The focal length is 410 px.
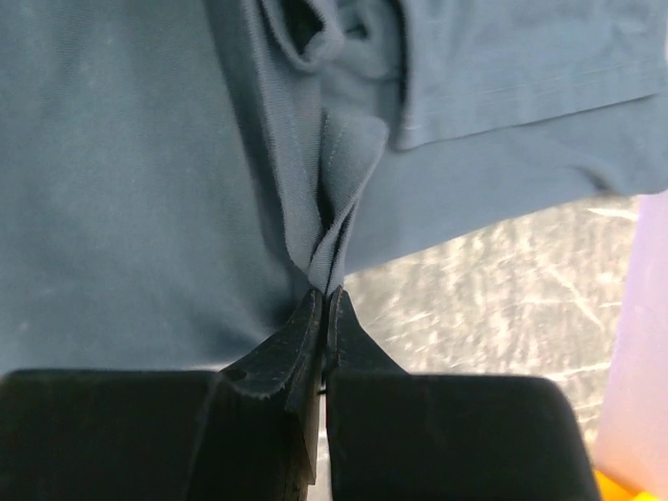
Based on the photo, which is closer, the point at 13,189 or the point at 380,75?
the point at 13,189

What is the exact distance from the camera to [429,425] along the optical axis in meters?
0.031

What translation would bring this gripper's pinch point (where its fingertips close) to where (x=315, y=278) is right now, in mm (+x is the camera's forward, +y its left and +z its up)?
(6, 5, 7)

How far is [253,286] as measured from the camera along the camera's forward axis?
18.6 cm

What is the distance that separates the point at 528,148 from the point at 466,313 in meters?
0.114

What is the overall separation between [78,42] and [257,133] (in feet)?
0.216

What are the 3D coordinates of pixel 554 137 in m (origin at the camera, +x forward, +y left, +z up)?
(0.235, -0.123, 0.064)

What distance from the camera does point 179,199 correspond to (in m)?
0.165

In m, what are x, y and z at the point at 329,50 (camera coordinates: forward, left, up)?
(0.158, 0.005, 0.077)

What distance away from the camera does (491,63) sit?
0.206 m

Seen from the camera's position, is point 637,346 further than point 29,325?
Yes

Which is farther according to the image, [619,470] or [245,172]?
[619,470]

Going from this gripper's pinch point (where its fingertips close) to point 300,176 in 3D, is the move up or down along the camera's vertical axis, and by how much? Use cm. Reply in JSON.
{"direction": "up", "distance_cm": 4.8}

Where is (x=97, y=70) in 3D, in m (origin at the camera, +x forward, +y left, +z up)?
(0.141, 0.085, 0.062)

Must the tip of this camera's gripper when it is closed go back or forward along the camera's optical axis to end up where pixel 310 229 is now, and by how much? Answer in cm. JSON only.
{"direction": "forward", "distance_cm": 2.1}

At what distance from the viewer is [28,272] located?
150mm

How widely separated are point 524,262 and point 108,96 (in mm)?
264

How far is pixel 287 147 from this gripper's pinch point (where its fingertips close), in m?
0.063

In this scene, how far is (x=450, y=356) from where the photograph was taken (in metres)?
0.286

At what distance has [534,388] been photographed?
33mm

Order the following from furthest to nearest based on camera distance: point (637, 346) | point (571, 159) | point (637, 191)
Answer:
point (637, 346) > point (637, 191) > point (571, 159)

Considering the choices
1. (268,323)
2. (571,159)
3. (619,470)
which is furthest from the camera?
(619,470)

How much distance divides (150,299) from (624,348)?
1.329 ft

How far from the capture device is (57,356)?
0.160 meters

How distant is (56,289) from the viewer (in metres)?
0.155

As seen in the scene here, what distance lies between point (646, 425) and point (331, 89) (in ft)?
1.381

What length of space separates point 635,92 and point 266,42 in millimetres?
229
